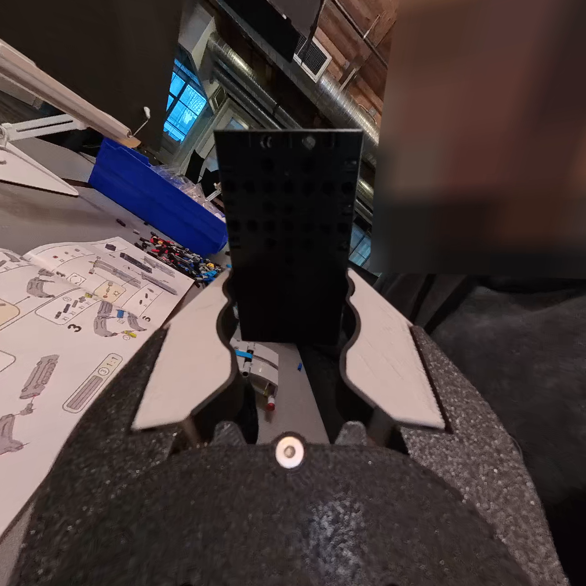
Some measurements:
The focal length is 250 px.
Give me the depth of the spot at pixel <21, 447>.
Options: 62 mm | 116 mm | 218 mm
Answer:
116 mm
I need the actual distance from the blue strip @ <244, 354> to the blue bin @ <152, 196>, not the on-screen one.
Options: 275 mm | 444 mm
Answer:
444 mm
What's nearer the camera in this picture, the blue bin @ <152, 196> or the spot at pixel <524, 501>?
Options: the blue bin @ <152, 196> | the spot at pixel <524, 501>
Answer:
the spot at pixel <524, 501>
